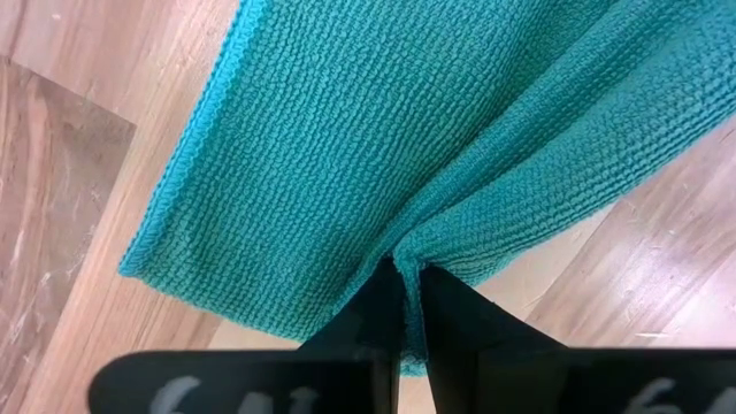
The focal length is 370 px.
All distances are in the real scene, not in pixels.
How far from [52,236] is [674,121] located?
0.161 metres

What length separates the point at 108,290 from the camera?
111mm

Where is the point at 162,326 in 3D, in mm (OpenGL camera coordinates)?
(-65, -36, -116)

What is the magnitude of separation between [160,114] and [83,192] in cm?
3.2

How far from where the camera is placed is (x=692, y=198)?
0.107 metres

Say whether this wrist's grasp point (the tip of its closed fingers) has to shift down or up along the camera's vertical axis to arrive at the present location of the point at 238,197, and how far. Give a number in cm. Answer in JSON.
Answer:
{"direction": "up", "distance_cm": 2.3}

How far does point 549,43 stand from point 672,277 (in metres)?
0.084

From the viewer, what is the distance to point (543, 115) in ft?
0.298

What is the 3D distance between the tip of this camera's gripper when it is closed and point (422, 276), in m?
0.017

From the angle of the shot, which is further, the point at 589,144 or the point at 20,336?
the point at 20,336

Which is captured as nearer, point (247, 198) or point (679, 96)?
point (679, 96)

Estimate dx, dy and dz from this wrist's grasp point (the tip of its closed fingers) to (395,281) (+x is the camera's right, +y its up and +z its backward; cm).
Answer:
(-0.4, 0.2, 2.1)

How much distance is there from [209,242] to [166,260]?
0.044ft

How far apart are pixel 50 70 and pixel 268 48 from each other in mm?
55

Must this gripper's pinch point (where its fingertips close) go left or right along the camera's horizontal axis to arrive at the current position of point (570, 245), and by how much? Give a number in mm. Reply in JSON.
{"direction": "right", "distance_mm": 50}

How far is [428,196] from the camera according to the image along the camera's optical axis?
0.100 m

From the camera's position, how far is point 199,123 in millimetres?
93

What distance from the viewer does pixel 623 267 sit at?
0.375 feet

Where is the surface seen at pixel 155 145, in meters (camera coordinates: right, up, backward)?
(-0.056, 0.017, -0.097)

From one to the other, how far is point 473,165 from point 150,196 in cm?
8.8

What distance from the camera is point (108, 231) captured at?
0.105 m

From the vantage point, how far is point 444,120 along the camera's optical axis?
9.7cm

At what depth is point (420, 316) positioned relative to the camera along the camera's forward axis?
3.75 inches

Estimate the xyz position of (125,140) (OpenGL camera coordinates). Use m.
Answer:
(-0.064, 0.018, -0.096)
